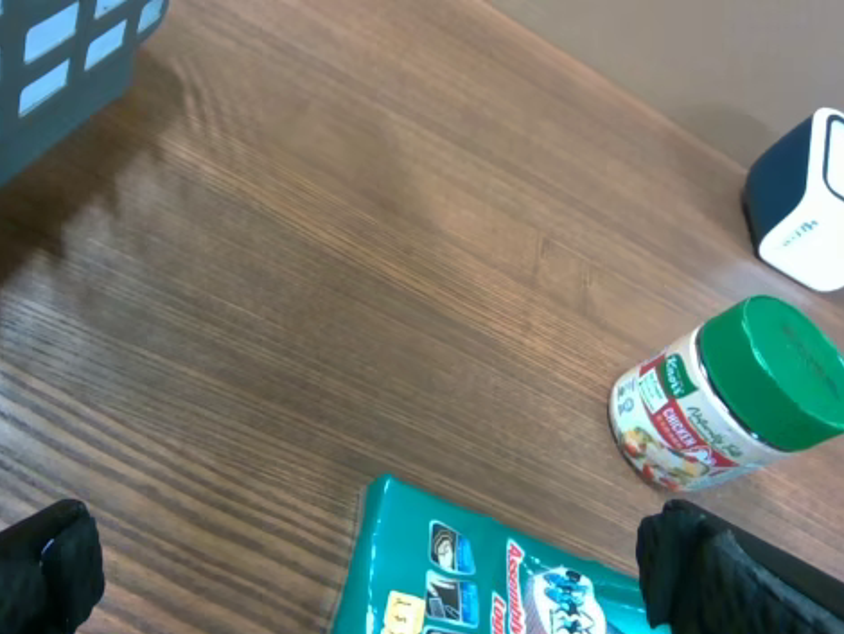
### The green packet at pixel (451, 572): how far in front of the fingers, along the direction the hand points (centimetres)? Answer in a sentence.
Projected onto the approach axis, the distance from the fingertips to the green packet at pixel (451, 572) comes to 6.9 cm.

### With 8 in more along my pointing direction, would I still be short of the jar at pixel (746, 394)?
No.

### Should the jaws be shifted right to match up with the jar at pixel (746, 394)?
Yes.

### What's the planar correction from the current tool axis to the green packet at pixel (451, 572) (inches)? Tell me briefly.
Move the gripper 1.0 in right and 3.5 in down.

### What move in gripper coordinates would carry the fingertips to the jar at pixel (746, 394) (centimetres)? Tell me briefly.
Move 14.9 cm right, 5.5 cm down and 12.7 cm forward.

